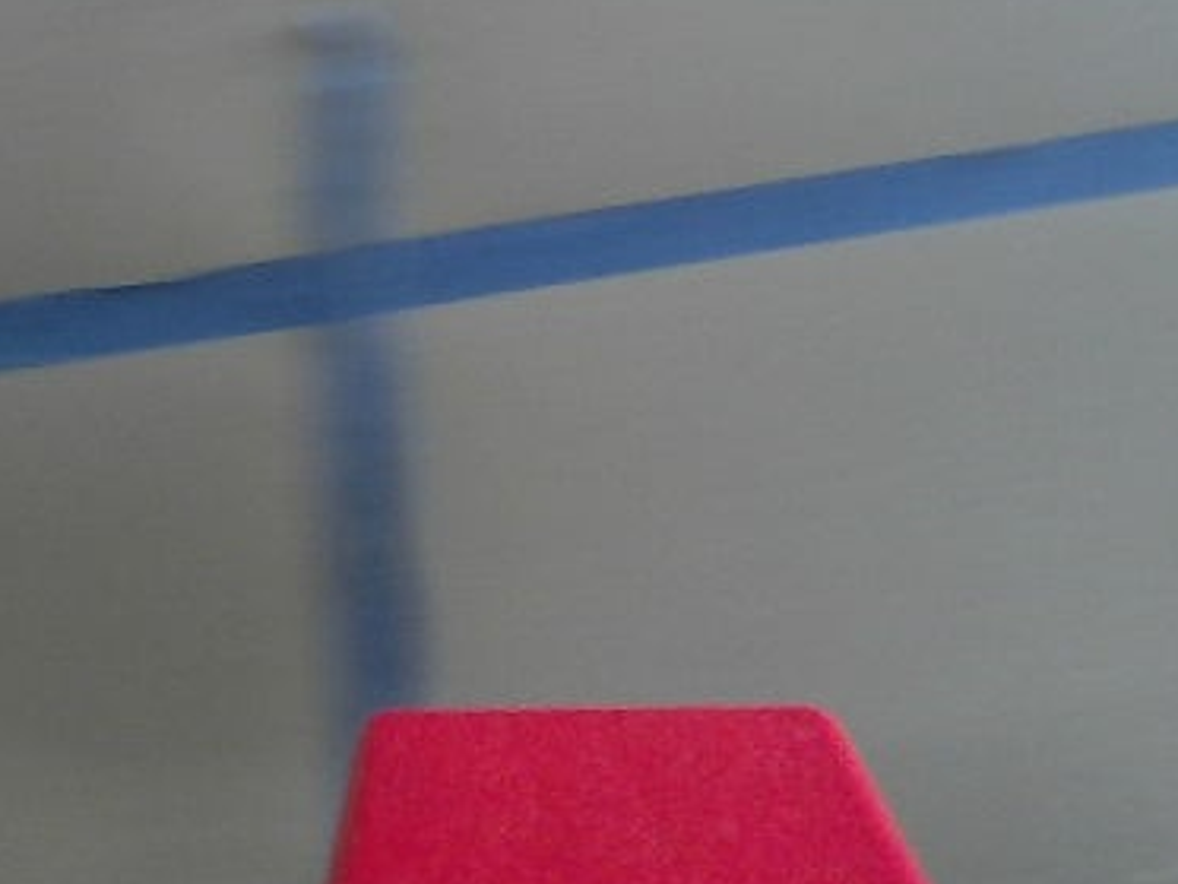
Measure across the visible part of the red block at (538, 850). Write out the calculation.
Actual size ≈ 3.4 cm
Edges: (337, 850), (907, 850)
Size in pixels = 907 − 337 = 570 px
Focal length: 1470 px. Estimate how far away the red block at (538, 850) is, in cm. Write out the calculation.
Depth = focal length × actual size / size in pixels = 1470 × 3.4 / 570 = 8.8 cm
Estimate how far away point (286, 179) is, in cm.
20.2
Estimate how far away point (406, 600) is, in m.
0.20
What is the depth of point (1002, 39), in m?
0.21
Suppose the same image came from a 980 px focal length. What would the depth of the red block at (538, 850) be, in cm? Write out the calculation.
Depth = focal length × actual size / size in pixels = 980 × 3.4 / 570 = 5.8 cm
